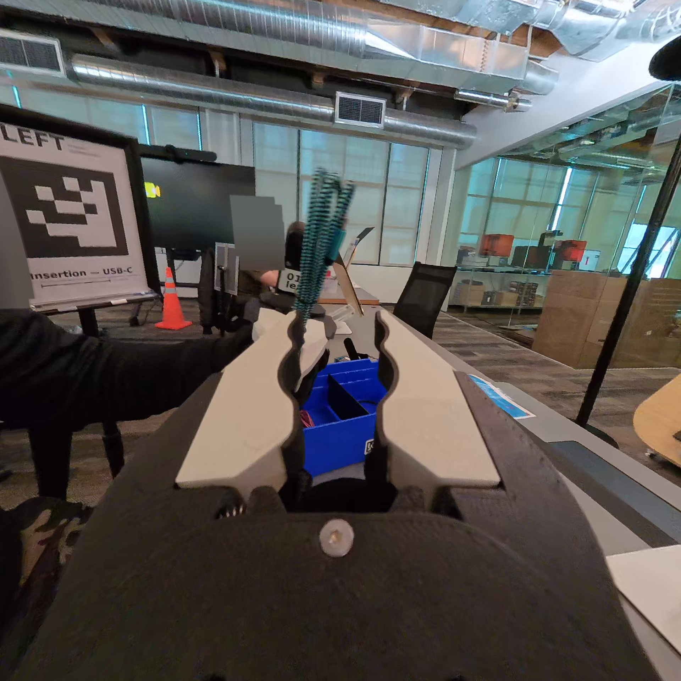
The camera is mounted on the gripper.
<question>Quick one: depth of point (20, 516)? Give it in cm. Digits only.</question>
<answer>34.3</answer>
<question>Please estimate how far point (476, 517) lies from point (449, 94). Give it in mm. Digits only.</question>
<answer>5099</answer>
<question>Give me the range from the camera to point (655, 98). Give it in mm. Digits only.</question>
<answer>2931</answer>
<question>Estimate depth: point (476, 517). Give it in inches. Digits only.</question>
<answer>2.2</answer>
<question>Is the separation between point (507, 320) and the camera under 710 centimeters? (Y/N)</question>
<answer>Y</answer>
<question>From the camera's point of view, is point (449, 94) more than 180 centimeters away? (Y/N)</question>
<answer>Y</answer>
